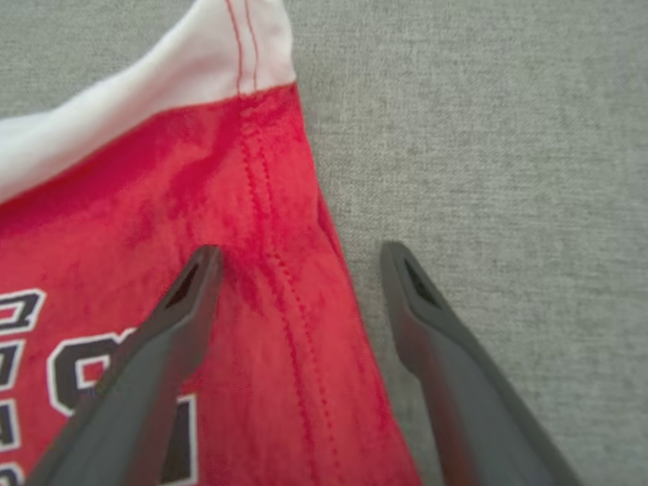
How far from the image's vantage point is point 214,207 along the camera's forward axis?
0.348 ft

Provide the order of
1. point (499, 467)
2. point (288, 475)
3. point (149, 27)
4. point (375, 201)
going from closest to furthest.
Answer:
1. point (499, 467)
2. point (288, 475)
3. point (375, 201)
4. point (149, 27)

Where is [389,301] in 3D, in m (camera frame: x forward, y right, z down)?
(0.096, 0.015, 0.013)

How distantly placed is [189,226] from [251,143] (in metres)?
0.029

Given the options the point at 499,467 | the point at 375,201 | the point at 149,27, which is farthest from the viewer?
the point at 149,27

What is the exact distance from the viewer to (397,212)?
0.108 m

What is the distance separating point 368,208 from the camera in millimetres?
109

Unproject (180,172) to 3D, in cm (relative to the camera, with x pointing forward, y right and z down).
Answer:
(10.8, -4.0, -2.0)

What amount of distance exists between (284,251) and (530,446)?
0.063 metres

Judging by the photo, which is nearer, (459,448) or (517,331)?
(459,448)

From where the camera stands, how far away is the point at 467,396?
0.070 metres

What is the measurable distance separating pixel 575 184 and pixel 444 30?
0.063 m

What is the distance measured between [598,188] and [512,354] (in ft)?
0.167

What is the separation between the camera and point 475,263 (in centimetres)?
10.4

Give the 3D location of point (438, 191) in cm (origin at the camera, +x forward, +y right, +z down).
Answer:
(11.0, 3.0, -1.4)

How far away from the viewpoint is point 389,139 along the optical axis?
0.379ft

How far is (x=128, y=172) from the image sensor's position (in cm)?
10.6

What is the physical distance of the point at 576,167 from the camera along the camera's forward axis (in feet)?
0.370

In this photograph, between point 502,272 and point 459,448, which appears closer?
point 459,448

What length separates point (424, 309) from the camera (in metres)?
0.086

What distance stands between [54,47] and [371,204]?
0.419ft

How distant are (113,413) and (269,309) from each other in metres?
0.043

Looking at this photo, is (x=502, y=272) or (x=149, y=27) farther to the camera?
(x=149, y=27)
